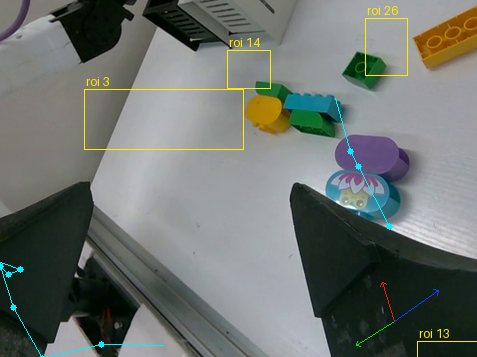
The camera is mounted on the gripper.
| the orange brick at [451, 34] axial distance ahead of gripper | 22.1 cm |
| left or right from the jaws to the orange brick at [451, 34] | right |
